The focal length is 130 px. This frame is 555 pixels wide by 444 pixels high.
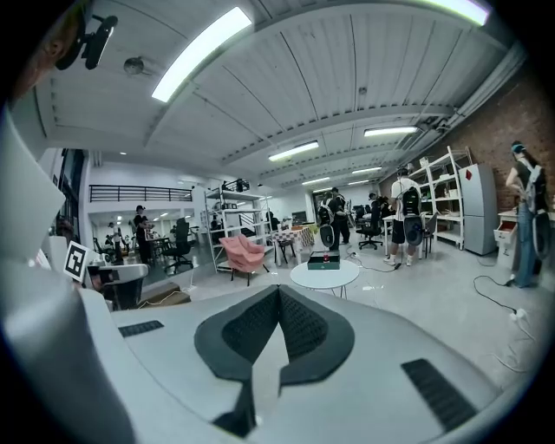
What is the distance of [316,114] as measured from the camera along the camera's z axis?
80.95 inches

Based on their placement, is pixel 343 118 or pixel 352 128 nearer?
pixel 343 118

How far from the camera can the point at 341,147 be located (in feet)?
11.633

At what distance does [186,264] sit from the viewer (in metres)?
2.635

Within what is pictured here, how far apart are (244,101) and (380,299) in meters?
3.343

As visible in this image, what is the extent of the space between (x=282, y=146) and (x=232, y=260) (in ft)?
9.913

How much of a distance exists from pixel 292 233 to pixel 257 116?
2375 millimetres

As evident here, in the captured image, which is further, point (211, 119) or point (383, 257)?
point (383, 257)

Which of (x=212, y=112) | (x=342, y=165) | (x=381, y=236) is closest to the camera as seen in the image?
(x=212, y=112)

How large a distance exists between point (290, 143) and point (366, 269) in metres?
3.333

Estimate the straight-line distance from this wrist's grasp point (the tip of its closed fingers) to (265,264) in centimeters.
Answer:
331.7

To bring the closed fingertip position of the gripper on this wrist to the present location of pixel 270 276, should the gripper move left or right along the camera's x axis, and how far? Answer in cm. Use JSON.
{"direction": "left", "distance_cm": 17.4}

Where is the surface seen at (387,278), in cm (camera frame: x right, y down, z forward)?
(163.4, 90.0, 154.5)

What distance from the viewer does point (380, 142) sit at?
10.145ft

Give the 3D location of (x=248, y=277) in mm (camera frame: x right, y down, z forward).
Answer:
(-568, 1068, 2273)

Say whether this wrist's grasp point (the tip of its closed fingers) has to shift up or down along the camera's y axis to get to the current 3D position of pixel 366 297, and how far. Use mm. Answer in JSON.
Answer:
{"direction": "down", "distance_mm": 931}

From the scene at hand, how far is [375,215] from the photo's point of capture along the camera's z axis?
9.043 ft

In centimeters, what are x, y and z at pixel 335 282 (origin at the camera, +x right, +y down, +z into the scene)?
(34.1, 38.4, 71.8)

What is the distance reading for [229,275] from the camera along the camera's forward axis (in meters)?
2.734

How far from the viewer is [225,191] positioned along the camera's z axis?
9.276ft

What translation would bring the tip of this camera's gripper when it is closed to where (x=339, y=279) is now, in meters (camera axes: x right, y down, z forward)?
(0.386, 0.326, 0.630)

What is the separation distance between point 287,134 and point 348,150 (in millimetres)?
2440

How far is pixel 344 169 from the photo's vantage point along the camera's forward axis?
5178 mm

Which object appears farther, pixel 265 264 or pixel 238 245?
pixel 265 264

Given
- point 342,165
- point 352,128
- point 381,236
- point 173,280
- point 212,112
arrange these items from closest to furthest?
point 212,112 < point 173,280 < point 352,128 < point 381,236 < point 342,165

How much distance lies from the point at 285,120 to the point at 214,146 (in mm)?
1728

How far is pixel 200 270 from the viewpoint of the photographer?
277.5 cm
